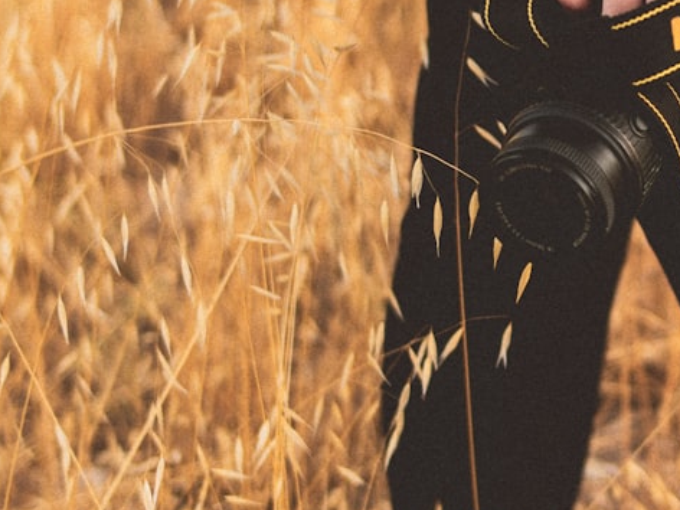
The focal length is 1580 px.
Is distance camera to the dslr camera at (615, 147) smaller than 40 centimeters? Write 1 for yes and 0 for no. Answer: 0
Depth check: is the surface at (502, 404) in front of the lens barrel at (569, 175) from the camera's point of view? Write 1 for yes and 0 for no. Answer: 0
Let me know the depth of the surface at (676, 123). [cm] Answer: 74.7 centimeters.
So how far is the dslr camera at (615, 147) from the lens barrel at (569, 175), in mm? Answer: It's about 29 millimeters.
